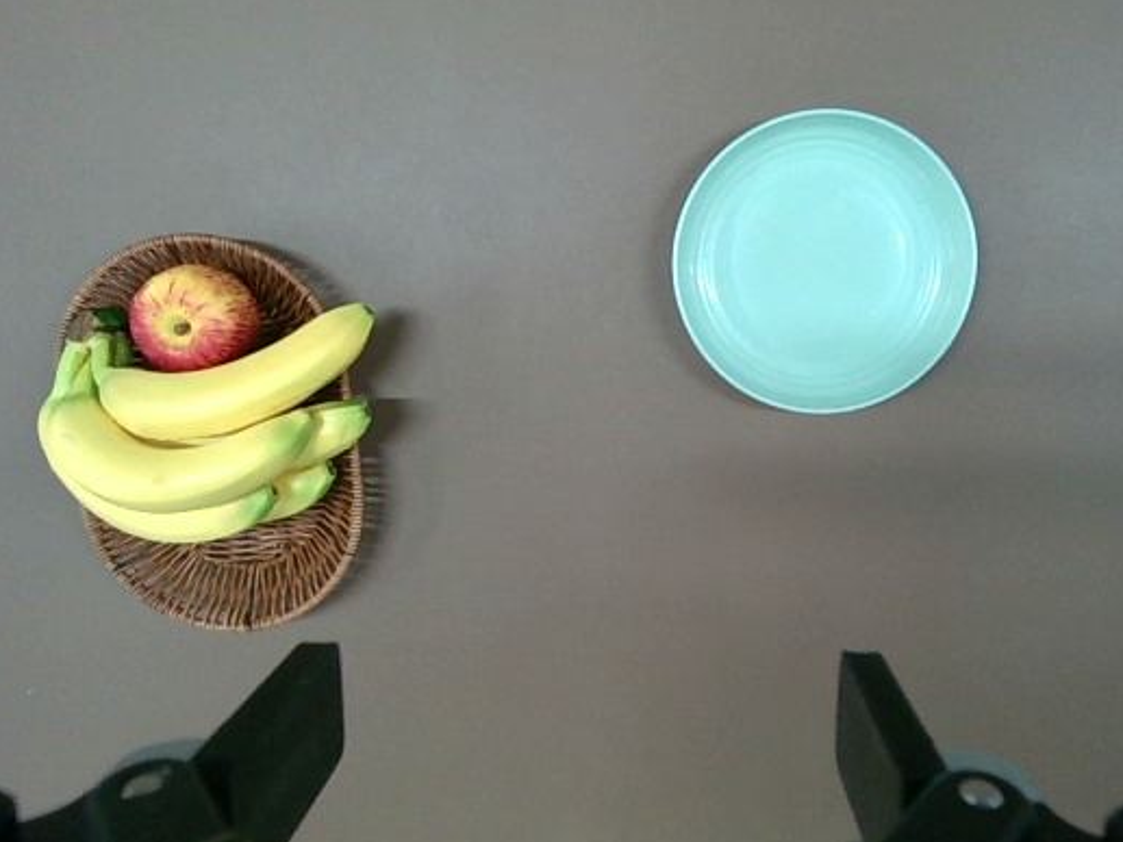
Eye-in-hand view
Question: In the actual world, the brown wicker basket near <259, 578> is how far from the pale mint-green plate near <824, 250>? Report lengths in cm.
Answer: 46.6cm.

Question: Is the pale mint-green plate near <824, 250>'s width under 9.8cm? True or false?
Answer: False.

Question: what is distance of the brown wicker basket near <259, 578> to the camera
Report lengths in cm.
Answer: 60.9cm.

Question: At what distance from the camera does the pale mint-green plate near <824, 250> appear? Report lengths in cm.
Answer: 57.1cm.

